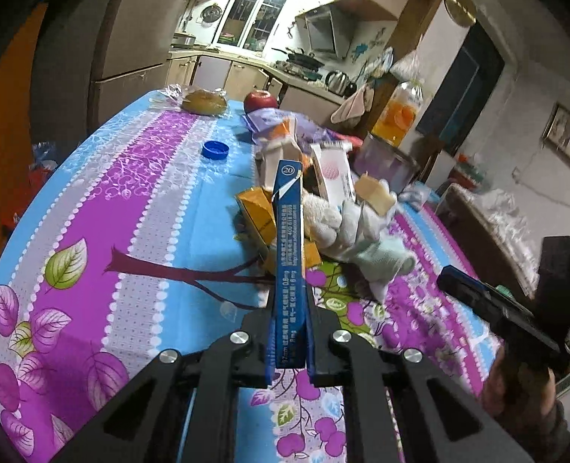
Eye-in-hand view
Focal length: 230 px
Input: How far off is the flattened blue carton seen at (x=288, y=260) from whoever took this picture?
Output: 4.0 inches
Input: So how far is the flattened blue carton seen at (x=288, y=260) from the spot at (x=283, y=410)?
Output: 4.1 inches
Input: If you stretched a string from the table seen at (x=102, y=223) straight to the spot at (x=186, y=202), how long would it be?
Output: 3.6 inches
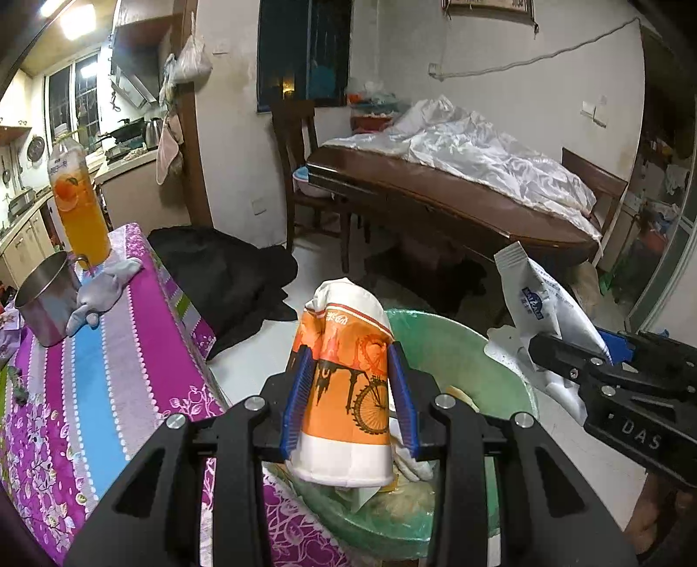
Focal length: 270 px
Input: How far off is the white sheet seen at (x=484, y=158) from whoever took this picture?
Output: 27.8 inches
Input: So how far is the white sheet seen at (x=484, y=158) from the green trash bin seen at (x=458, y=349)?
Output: 27.7 inches
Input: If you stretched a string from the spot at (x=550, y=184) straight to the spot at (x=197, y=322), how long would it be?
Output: 50.4 inches
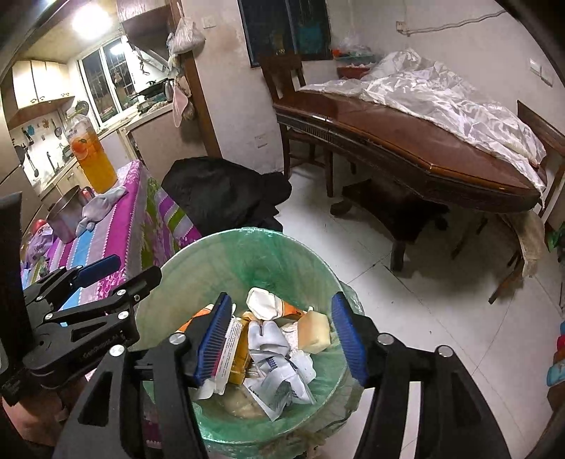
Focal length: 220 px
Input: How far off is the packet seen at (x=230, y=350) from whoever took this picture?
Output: 10.1 inches
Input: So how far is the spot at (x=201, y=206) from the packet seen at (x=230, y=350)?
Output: 43.8 inches
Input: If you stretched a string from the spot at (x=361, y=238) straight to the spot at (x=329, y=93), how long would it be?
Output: 30.6 inches
